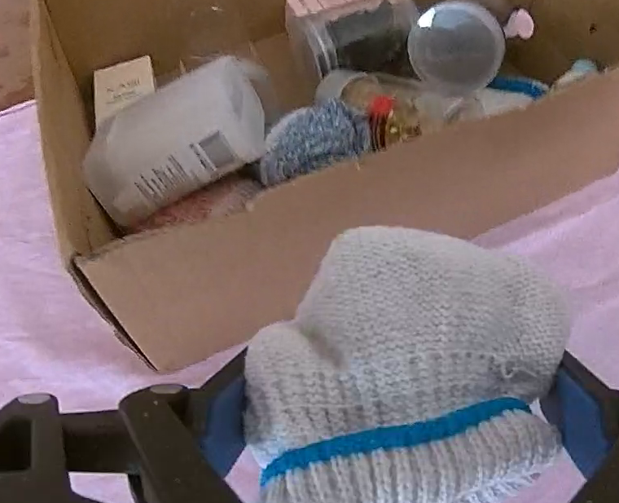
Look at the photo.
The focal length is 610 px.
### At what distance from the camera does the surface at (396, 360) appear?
Approximately 4.5 inches.

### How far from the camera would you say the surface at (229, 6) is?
Estimated at 15.0 inches.

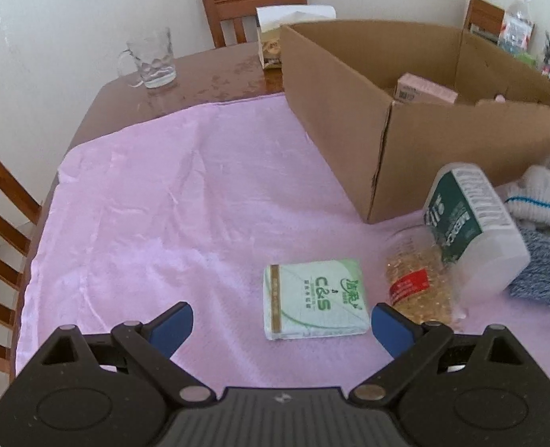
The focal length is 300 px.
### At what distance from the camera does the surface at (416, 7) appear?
Approximately 38.7 inches.

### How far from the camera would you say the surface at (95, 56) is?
Estimated at 33.2 inches.

